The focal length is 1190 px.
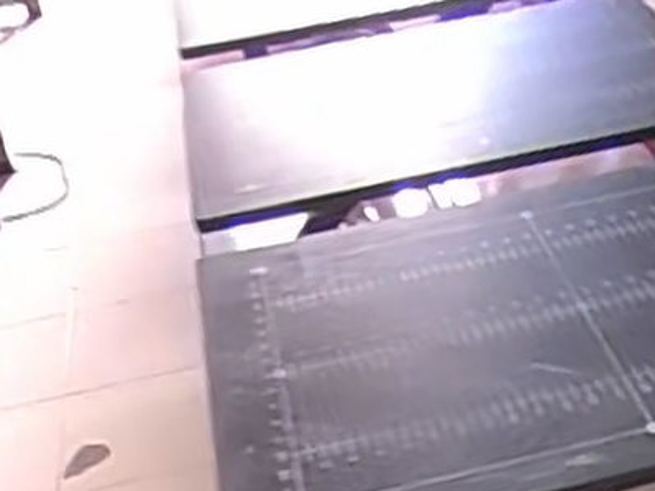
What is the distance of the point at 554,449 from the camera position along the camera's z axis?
0.838 m

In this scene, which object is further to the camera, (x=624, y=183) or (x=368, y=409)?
(x=624, y=183)

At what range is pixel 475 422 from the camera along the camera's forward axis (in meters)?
0.870

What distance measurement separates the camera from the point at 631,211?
1116 mm

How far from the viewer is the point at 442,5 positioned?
1813 mm

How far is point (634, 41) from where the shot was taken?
4.792ft

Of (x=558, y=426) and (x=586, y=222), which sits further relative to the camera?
(x=586, y=222)

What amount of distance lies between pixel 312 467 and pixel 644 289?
326 mm

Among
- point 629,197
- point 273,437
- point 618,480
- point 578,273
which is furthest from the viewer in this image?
point 629,197

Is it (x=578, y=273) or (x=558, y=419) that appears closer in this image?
(x=558, y=419)

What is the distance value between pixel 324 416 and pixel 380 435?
0.181 ft

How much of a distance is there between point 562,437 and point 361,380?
0.182 m

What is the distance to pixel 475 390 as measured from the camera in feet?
2.964

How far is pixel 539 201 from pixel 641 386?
29.6 centimetres

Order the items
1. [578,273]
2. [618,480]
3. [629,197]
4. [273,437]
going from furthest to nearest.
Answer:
[629,197], [578,273], [273,437], [618,480]

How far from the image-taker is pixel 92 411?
263.1 centimetres

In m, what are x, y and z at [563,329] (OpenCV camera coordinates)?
(0.194, 0.069, 0.963)

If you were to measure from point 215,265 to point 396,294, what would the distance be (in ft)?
0.687

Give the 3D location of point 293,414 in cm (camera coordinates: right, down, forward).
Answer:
(-2.6, 13.0, 92.5)

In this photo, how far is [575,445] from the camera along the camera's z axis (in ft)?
2.766

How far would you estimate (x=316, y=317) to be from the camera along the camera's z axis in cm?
104.6

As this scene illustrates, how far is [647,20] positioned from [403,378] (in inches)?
29.84

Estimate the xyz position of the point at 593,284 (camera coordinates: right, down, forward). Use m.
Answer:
(0.229, 0.034, 1.007)
